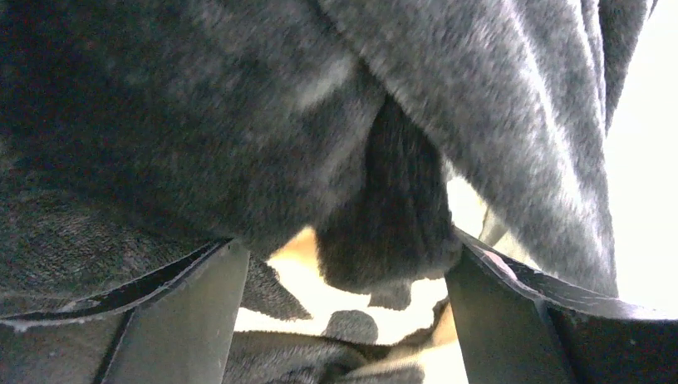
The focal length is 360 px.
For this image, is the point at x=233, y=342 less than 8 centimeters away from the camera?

no

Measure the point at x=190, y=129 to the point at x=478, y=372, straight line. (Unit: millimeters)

I'd say 111 millimeters.

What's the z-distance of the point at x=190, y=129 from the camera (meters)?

About 0.11 meters.

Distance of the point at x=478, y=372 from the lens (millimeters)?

104 millimeters from the camera.

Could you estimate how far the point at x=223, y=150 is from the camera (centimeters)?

Maybe 11 centimeters.

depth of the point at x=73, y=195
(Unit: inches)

That's 5 inches.

